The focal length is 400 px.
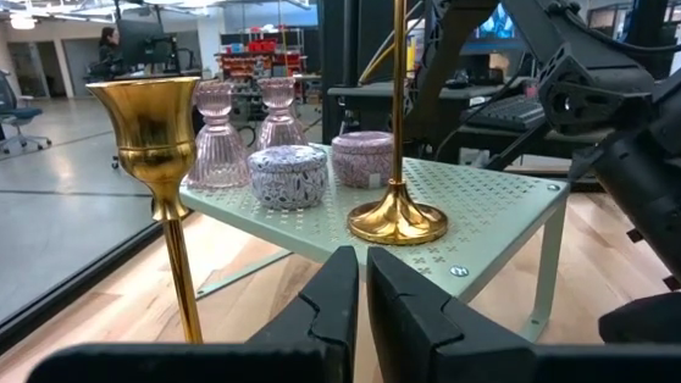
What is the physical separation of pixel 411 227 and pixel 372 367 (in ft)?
0.49

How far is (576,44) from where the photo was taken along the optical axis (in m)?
0.33

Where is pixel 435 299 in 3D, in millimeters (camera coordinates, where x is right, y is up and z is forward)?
(18, -20, 74)

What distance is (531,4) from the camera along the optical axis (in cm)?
36.0

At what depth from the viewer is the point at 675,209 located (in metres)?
0.26

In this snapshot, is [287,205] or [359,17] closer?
[287,205]

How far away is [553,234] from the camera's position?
344 mm

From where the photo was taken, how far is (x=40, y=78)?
4270 mm

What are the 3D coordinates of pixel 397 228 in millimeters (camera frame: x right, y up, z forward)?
(35, -23, 247)

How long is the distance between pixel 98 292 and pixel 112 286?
0.054 feet

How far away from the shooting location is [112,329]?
38.9cm

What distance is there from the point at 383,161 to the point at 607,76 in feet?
0.60

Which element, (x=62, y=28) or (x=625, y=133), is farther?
(x=62, y=28)

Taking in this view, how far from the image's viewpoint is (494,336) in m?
0.06

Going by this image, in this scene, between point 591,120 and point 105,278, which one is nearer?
point 591,120

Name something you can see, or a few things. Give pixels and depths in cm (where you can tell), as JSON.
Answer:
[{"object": "green perforated stand", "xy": [505, 209]}, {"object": "pink round holder", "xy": [361, 157], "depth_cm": 34.2}, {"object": "lilac holder", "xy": [288, 173], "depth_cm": 30.1}]

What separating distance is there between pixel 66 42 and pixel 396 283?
17.505ft

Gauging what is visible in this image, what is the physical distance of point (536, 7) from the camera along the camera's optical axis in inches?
14.04
